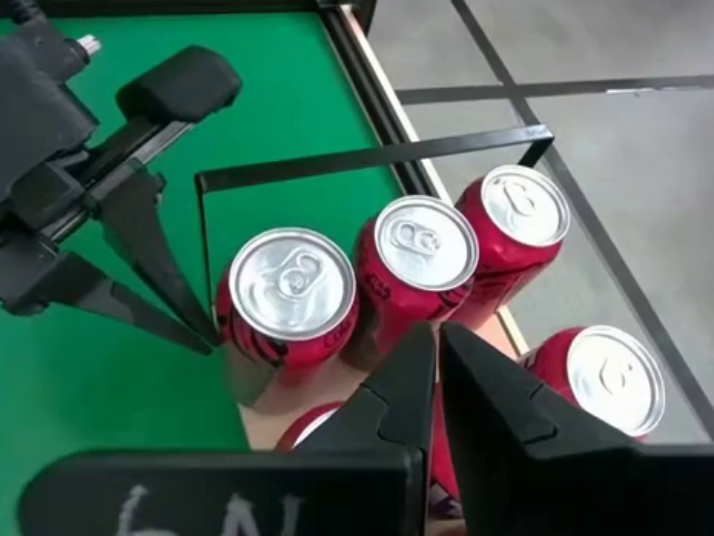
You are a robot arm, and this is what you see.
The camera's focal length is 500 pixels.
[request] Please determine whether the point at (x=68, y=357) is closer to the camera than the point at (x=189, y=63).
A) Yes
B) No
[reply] B)
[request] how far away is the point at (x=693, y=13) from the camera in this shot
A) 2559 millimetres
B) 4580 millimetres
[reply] A)
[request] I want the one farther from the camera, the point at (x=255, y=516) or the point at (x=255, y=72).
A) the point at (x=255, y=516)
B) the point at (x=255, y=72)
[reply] B)
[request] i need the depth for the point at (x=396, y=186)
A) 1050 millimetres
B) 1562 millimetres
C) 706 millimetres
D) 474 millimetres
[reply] D)
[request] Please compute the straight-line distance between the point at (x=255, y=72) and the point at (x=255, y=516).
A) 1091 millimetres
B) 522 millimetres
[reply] B)
